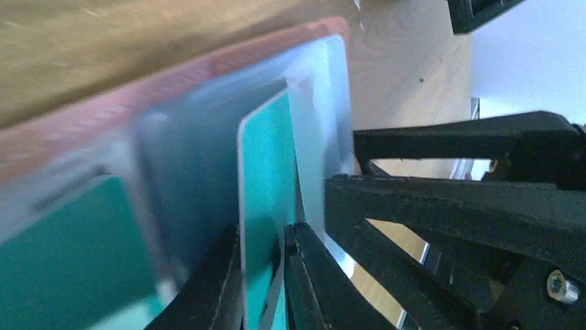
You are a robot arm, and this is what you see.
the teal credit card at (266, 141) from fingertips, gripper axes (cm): 0 left / 2 up / 1 forward
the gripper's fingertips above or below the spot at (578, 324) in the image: above
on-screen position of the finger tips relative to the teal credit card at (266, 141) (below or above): below
